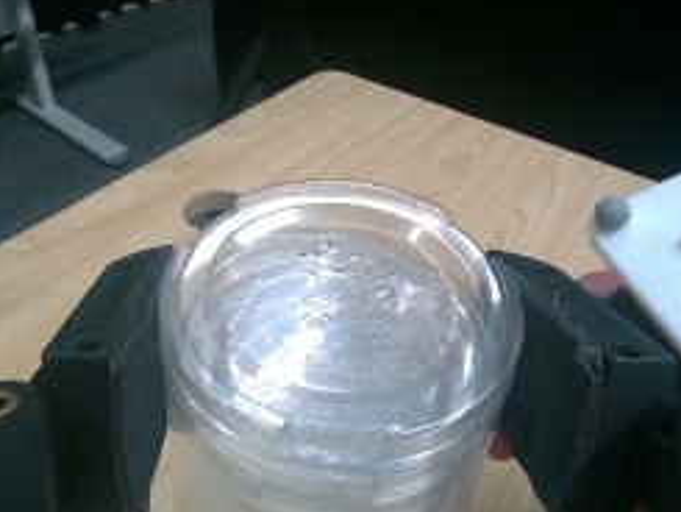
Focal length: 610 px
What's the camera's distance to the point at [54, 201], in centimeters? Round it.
136 centimeters
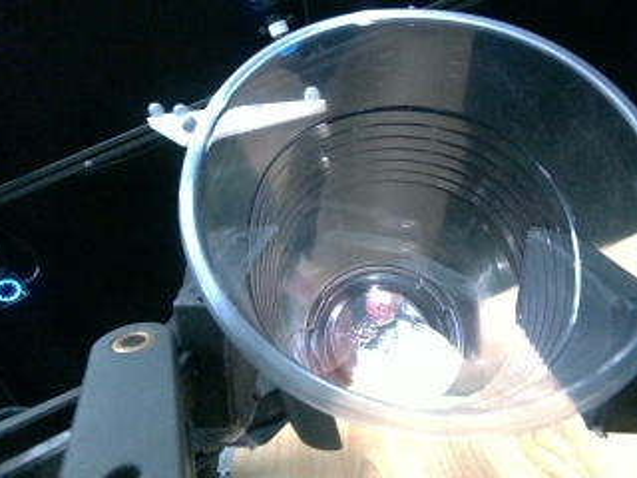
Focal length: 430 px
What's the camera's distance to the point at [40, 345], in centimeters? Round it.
104 centimeters
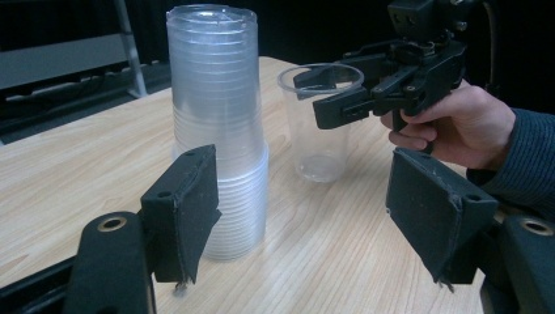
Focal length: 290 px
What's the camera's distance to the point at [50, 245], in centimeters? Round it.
24 centimeters
